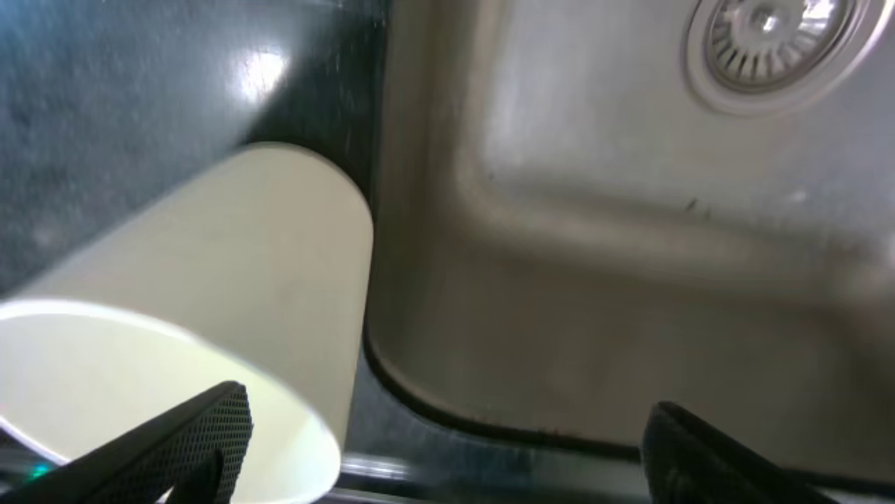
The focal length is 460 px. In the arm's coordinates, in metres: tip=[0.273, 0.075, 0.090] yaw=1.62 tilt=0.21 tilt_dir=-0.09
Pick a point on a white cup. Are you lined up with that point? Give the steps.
White cup: at (213, 296)
Where the gripper would land: (465, 54)
Error right in the image ≈ -0.045 m
Error up in the image ≈ 0.027 m, after correcting for the viewing angle (in raw pixels, the point is below the landing spot)
Image right, in the arm's axes = (cos(yaw), sin(yaw)) = (cos(1.62), sin(1.62)) = (-0.049, 0.999)
Image up, in the arm's axes = (-sin(yaw), cos(yaw)) = (-0.999, -0.049)
Move = error right * image right + error up * image up = -0.045 * (-0.049, 0.999) + 0.027 * (-0.999, -0.049) = (-0.025, -0.046) m
Target = tip + move = (0.273, 0.075) + (-0.025, -0.046) = (0.248, 0.029) m
Distance to move = sqrt((-0.025)^2 + (-0.046)^2) = 0.052 m
Lined up (within 0.02 m)? 0.052 >= 0.02, so no
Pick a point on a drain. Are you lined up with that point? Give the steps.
Drain: at (775, 49)
Where the gripper would land: (465, 54)
Error right in the image ≈ 0.198 m
Error up in the image ≈ 0.005 m
Image right, in the arm's axes = (cos(yaw), sin(yaw)) = (cos(1.62), sin(1.62)) = (-0.049, 0.999)
Image up, in the arm's axes = (-sin(yaw), cos(yaw)) = (-0.999, -0.049)
Move = error right * image right + error up * image up = 0.198 * (-0.049, 0.999) + 0.005 * (-0.999, -0.049) = (-0.015, 0.198) m
Target = tip + move = (0.273, 0.075) + (-0.015, 0.198) = (0.258, 0.273) m
Distance to move = sqrt((-0.015)^2 + 0.198^2) = 0.199 m
Lined up (within 0.02 m)? 0.199 >= 0.02, so no
